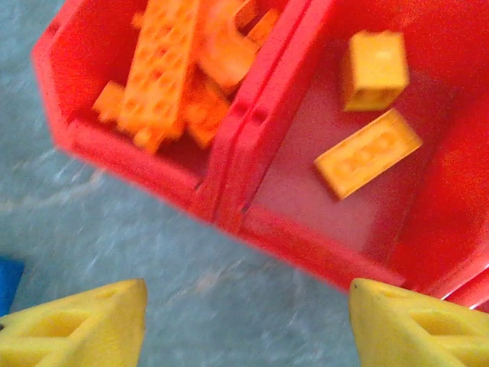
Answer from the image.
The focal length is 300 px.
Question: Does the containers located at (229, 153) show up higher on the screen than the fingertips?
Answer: Yes.

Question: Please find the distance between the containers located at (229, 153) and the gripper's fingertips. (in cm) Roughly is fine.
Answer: The containers located at (229, 153) is located 7 cm from the end effector's fingertips.

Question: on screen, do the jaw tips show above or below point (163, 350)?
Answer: The jaw tips appear above point (163, 350) in the picture.

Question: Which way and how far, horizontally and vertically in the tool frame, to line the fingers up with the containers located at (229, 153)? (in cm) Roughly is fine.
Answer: To line the gripper up with the containers located at (229, 153) in its own frame, it should move 1 cm to the left and 2 cm up.

